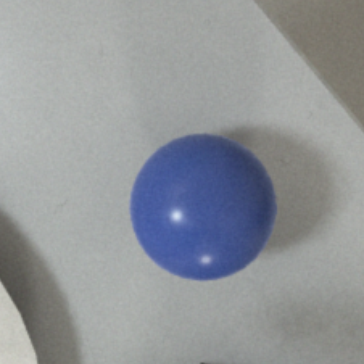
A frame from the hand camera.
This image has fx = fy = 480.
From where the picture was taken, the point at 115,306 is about 231 millimeters away.
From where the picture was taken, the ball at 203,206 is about 160 millimeters away.
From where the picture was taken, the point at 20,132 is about 214 millimeters away.
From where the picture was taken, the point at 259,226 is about 168 millimeters away.
